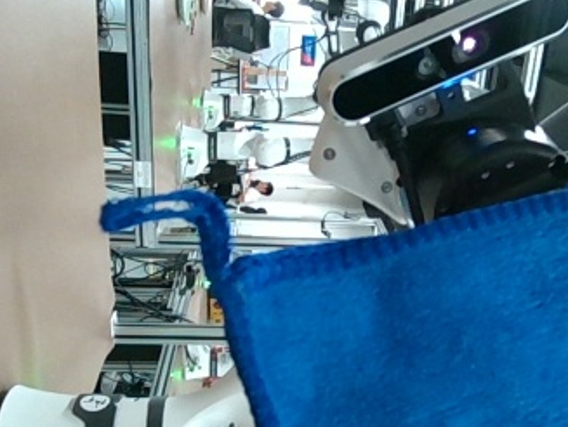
How far apart are pixel (91, 235) and pixel (558, 129) in real space, point to point (inches)?
=> 44.0 inches
I want to know how far pixel (9, 377) is from pixel (431, 268). (in inches)
=> 35.4 inches
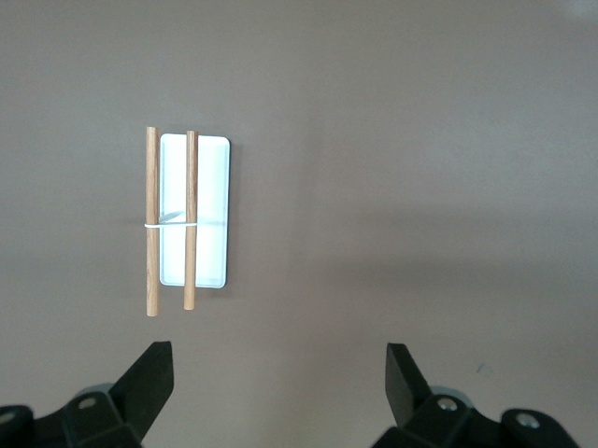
How far apart are pixel (168, 149) and pixel (74, 249) in real space, point to point (inches)?
=> 9.0 inches
I want to know how far pixel (21, 337) is from pixel (564, 418). (in inches)
=> 37.8 inches
